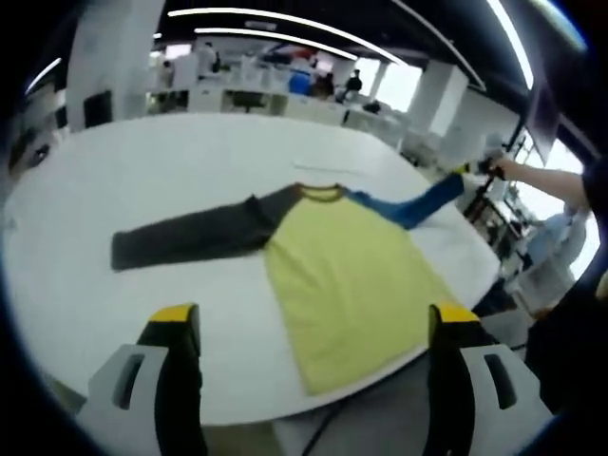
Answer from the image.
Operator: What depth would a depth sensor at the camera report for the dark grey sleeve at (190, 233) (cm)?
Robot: 31.3 cm
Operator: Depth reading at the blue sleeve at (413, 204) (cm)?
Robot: 52.2 cm
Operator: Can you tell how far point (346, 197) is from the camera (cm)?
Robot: 53.5 cm
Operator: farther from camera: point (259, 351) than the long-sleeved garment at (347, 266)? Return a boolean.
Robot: false
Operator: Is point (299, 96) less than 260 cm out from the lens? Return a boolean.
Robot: true
